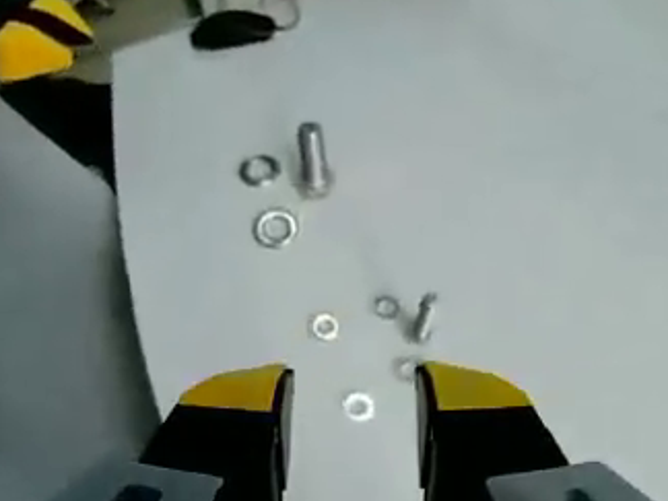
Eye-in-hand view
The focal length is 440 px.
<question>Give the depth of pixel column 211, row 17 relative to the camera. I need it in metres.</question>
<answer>0.485 metres</answer>
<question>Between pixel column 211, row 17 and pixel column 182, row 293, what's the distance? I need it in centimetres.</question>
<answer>37.2 centimetres</answer>
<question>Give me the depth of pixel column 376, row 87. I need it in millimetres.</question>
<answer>438 millimetres</answer>
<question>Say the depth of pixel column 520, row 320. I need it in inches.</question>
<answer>11.5 inches</answer>
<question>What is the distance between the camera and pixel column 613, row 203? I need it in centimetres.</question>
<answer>34.2 centimetres</answer>
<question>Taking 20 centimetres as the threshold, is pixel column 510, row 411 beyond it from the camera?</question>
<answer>nope</answer>
